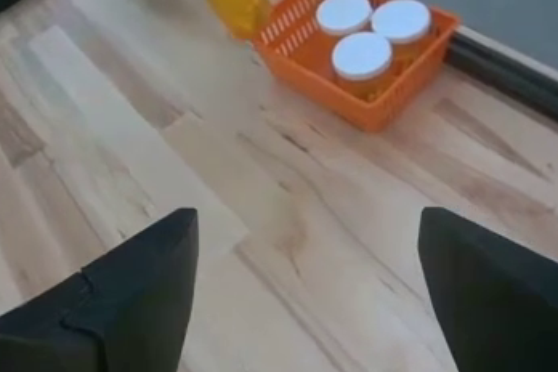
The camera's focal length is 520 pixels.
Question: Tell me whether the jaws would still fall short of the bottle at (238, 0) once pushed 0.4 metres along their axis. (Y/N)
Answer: N

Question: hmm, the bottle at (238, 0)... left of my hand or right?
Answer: Left

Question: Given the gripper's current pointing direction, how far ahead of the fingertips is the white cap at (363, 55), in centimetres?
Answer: 29.7 centimetres

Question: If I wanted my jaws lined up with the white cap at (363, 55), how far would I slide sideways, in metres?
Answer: 0.067 metres right

